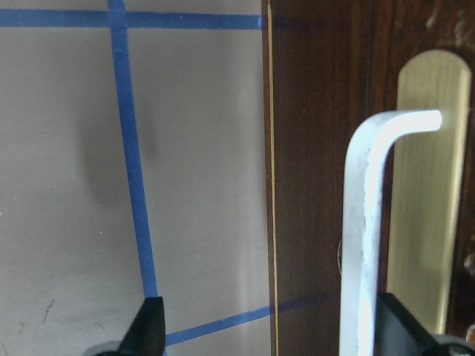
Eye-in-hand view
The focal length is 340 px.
How much left-right adjustment before the fingers are lined up with the pale bent metal handle at pixel (364, 222)?
right by 3.5 cm

Operator check: the drawer at pixel (312, 185) left or right of TCP?
right

What distance is the tall brass plate at pixel (430, 185) from the robot's fingertips?
8.7 cm

Tell me the distance between the camera and the pale bent metal handle at pixel (364, 222).
13.0 cm

Which one, up or down in the camera frame, makes the tool point straight at the drawer at pixel (312, 185)?
up

Relative to the claw's center line in the wrist camera, how far up or down is the pale bent metal handle at pixel (364, 222)?
up by 4.4 cm

what's the forward distance to the drawer at pixel (312, 185) from the fingertips along the gripper's pointing direction
6.3 cm

